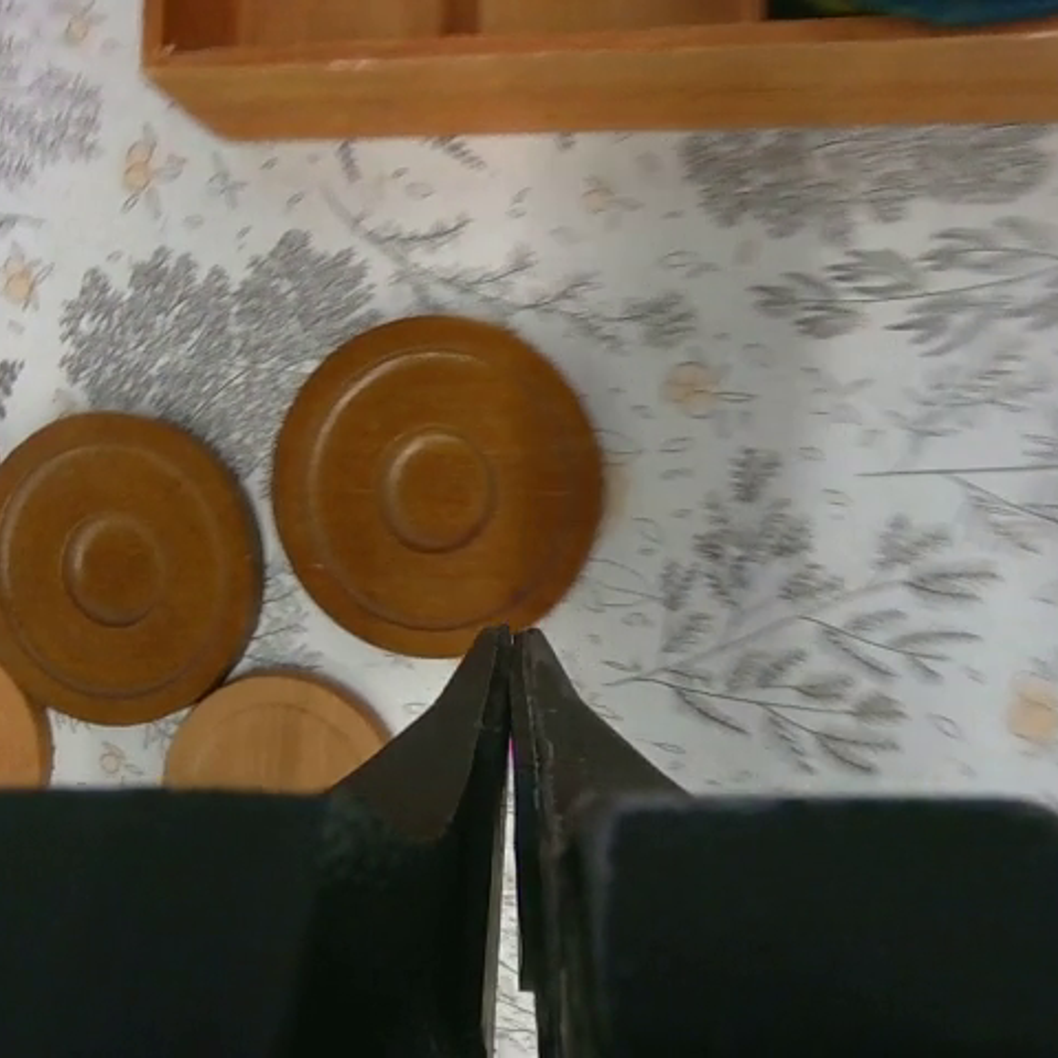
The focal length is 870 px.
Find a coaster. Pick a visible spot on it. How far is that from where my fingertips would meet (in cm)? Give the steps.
Where the fingertips would meet: pixel (513, 647), depth: about 14.9 cm
Coaster: pixel (437, 461), depth: about 27.7 cm
Ahead = object depth - fingertip depth = 27.7 - 14.9 = 12.8 cm
Right of the fingertips: about -2.5 cm
Down from the fingertips: about -4.3 cm
Total distance = sqrt(ahead^2 + right^2 + down^2) = sqrt(12.8^2 + (-2.5)^2 + (-4.3)^2) = 13.7 cm
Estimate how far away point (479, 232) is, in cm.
27.8
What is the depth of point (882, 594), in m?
0.260
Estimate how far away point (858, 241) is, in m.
0.257
